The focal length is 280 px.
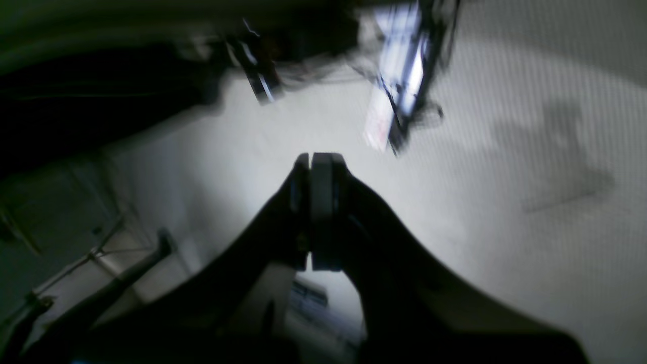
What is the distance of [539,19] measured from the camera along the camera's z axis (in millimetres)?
120

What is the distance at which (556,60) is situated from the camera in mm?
124

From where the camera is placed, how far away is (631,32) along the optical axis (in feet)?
0.353

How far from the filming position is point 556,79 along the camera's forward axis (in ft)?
0.419

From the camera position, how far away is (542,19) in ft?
0.394
